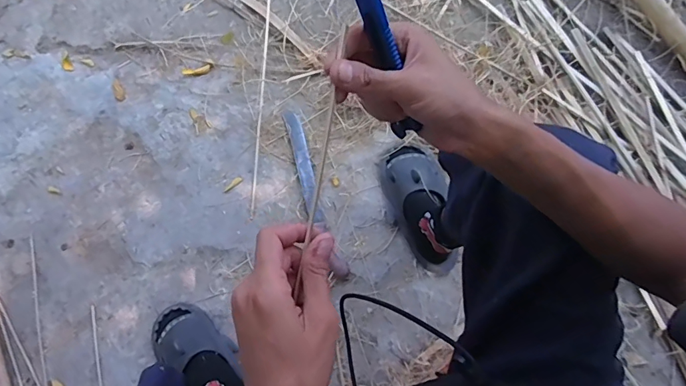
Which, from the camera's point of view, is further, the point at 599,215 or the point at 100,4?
the point at 100,4

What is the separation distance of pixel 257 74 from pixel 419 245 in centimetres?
56.2

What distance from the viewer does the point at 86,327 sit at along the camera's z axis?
0.909 metres

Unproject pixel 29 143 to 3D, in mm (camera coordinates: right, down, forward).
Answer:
(-755, -118, 1001)

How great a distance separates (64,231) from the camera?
0.959 metres

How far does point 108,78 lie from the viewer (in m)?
1.060

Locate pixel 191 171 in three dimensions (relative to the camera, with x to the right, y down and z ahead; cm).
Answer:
(-35.9, -5.1, 100.5)

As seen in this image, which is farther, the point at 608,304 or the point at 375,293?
the point at 375,293

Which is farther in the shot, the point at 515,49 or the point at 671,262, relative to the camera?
the point at 515,49

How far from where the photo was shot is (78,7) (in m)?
1.099

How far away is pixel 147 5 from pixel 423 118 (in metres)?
1.032

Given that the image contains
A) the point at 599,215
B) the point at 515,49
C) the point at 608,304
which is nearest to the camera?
the point at 599,215

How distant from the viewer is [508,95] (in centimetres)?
106.4

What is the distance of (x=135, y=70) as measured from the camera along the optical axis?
1.066m

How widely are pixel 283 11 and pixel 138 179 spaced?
0.551 meters

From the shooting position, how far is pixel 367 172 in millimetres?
1026

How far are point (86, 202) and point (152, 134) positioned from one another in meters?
0.220

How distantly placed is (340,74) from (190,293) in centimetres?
78.2

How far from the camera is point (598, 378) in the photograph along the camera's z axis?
506 millimetres

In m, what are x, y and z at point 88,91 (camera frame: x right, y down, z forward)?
(-0.636, -0.253, 1.048)

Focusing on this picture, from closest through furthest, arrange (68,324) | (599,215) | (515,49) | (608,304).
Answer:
(599,215), (608,304), (68,324), (515,49)

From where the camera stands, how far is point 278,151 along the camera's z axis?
1024 mm

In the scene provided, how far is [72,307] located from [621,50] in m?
1.436
